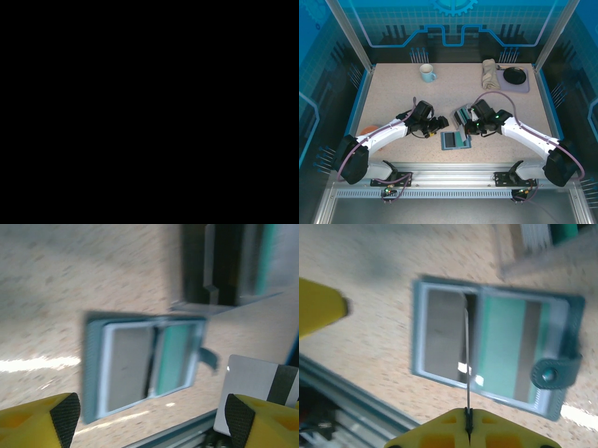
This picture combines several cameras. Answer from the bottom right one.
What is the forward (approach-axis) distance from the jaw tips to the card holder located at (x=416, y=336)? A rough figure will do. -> 14 centimeters
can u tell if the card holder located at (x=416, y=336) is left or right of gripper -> Left
